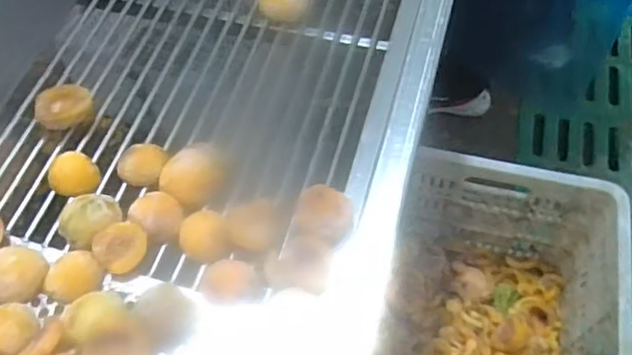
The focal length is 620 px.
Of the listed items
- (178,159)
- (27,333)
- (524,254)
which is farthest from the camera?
(524,254)

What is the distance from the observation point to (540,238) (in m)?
1.138

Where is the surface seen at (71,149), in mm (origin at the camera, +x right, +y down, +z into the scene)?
(-285, -33, 709)

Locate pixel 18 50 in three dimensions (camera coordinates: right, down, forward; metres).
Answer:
(-0.391, -0.167, 0.795)

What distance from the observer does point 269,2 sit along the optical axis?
0.803m

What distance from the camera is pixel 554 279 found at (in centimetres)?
117.2

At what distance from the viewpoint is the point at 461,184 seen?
1.108 metres

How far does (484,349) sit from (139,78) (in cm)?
70.9

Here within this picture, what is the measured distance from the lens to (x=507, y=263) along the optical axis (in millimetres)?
1181

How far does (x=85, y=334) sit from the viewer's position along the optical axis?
1.822 feet

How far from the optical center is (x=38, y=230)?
66.2 cm

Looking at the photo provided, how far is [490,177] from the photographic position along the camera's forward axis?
1091 mm

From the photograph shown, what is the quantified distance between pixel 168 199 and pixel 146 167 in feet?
0.198

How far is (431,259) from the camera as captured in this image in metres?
1.233

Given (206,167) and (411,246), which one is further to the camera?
(411,246)

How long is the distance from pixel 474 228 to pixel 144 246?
2.409 feet

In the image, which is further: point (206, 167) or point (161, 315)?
point (206, 167)

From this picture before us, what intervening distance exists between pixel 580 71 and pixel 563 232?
0.930 meters

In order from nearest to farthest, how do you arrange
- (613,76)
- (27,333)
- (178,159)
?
(27,333) < (178,159) < (613,76)

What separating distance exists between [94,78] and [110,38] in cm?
7.6

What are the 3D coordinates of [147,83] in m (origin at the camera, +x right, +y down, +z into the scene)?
(-0.211, -0.118, 0.766)

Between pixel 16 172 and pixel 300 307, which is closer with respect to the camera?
pixel 300 307

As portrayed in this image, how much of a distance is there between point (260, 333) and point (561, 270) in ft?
2.599
